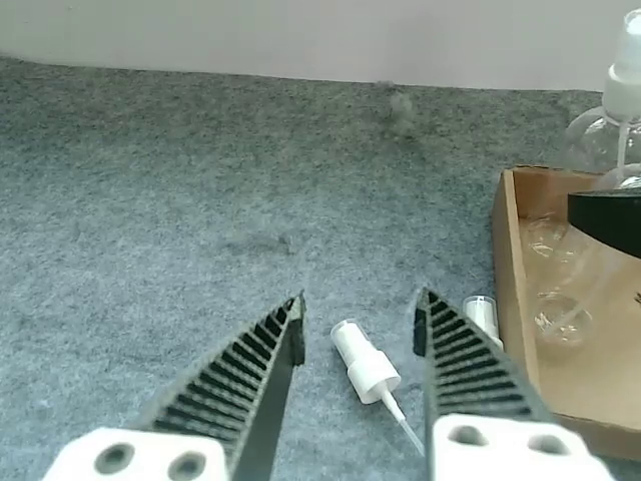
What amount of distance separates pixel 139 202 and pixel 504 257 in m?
0.243

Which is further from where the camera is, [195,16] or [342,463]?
[195,16]

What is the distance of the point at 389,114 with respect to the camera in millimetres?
381

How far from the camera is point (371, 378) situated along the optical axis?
21.7cm

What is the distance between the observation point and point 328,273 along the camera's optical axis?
0.280 meters

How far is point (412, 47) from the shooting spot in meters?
0.384

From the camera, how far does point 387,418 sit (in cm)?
22.3

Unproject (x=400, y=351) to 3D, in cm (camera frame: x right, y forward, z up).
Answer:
(4.3, 24.5, -6.0)

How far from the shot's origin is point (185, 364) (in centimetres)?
24.4

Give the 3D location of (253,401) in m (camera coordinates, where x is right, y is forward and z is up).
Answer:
(-0.013, 0.090, -0.032)

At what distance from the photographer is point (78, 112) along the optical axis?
15.41 inches

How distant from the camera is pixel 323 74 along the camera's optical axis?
16.28 inches

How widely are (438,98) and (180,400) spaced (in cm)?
36.5

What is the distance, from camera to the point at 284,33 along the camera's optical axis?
1.286 ft

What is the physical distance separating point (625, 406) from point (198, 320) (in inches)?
8.87

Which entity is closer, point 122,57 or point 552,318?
point 552,318

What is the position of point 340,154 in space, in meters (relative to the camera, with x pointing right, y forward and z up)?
(0.015, 0.351, 0.067)

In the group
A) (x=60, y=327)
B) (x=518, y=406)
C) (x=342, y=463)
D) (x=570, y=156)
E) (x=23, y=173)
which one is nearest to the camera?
(x=518, y=406)

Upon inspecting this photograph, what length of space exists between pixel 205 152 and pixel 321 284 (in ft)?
0.507

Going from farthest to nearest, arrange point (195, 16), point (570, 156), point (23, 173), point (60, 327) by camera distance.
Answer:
point (195, 16) → point (23, 173) → point (60, 327) → point (570, 156)

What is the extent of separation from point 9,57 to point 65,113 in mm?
127

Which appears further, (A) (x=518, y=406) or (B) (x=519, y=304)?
(B) (x=519, y=304)

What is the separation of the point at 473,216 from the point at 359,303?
104 mm
